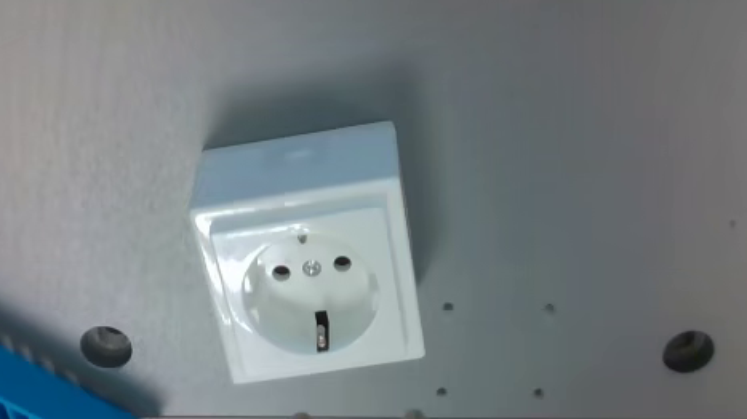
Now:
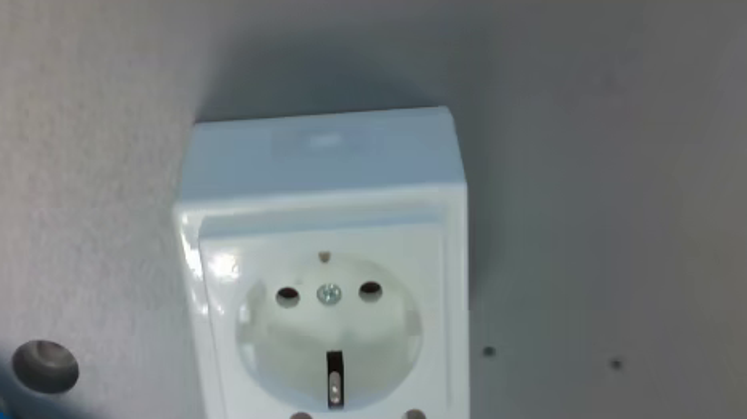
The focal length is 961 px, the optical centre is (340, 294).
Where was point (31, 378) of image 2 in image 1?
[95, 357]
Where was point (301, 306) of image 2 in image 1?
[292, 279]
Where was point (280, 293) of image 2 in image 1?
[275, 270]
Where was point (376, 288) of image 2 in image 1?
[346, 261]
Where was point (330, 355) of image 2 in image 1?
[317, 314]
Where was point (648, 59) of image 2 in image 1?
[538, 73]
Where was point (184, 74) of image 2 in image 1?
[192, 114]
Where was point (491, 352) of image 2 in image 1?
[450, 307]
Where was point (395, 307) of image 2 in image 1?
[361, 273]
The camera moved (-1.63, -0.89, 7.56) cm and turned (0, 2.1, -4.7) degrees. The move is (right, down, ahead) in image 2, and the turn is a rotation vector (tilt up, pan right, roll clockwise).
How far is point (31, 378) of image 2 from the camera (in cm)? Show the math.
Same point in image 1: (95, 357)
Lens distortion: small
With the camera's turn undone = (95, 357) rotated by (0, -2.1, 4.7) degrees = (53, 336)
Parallax in y = 336 − 378 = -42 px
Pixels from centre = 336 − 294 = 42 px
Depth = (focal length × move down − pixels from centre × move ahead) ÷ parallax = (961 × (-0.89) − 42 × 7.56) ÷ (-42) = (-855.29 − 317.52) ÷ (-42) = -1172.81 ÷ (-42) = 27.9 cm
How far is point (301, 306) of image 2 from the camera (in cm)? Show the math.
Same point in image 1: (292, 279)
Lens distortion: small
With the camera's turn undone = (292, 279) rotated by (0, -2.1, 4.7) degrees = (258, 274)
Parallax in x = 258 − 301 = -43 px
Pixels from centre = 258 − 340 = -82 px
Depth = (focal length × move right − pixels from centre × move ahead) ÷ parallax = (961 × (-1.63) − (-82) × 7.56) ÷ (-43) = (-1566.43 − (-619.92)) ÷ (-43) = -946.51 ÷ (-43) = 22.0 cm
